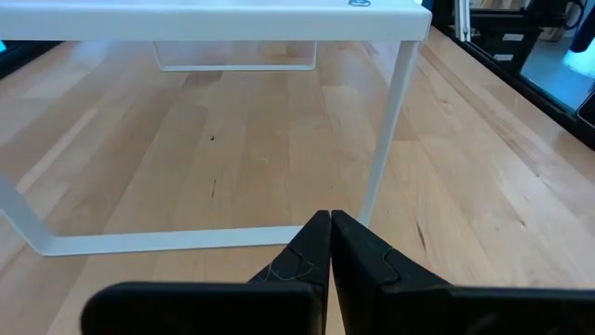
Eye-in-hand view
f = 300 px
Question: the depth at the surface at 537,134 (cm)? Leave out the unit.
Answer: 34.7

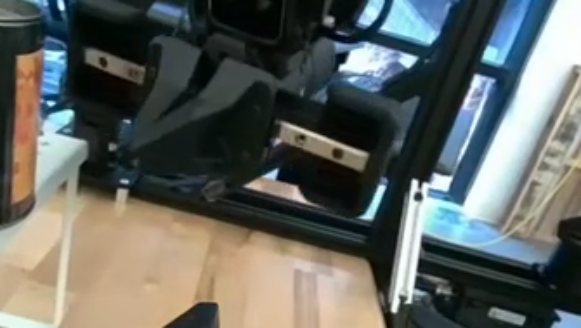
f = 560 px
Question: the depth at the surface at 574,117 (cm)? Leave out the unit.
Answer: 340.8

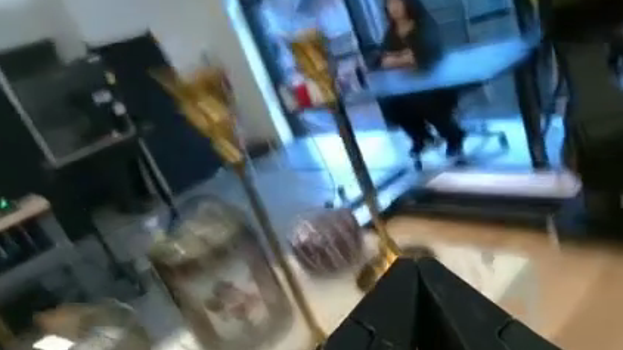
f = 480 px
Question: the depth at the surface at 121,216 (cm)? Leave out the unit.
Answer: 388.5

